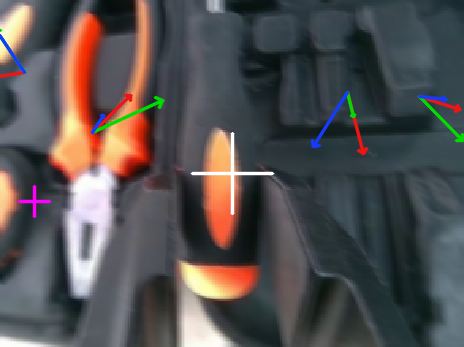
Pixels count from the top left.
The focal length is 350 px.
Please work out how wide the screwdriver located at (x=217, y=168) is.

about 2.0 centimetres

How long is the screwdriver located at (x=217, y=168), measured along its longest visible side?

about 8.0 centimetres

